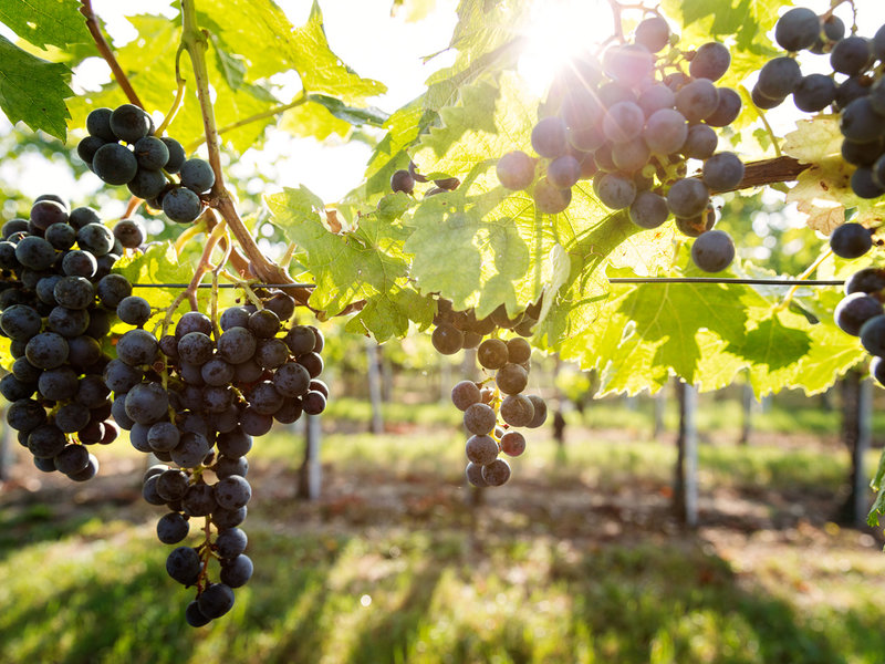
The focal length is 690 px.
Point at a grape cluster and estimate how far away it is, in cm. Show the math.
Pixel: (210, 423)
Edges: (190, 622), (227, 310)
Span in pixels = √((227 − 190)² + (622 − 310)²) = 314 px
True span ≈ 14.3 cm
Depth = focal length × true span / span in pixels = 690 × 14.3 / 314 = 31.4 cm
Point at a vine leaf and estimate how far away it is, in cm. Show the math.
Pixel: (345, 250)
Edges: (268, 198), (401, 288)
Span in pixels = √((401 − 268)² + (288 − 198)²) = 161 px
True span ≈ 7.4 cm
Depth = focal length × true span / span in pixels = 690 × 7.4 / 161 = 31.7 cm
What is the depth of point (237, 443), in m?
0.330
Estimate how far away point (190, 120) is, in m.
0.431
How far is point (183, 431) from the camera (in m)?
0.312
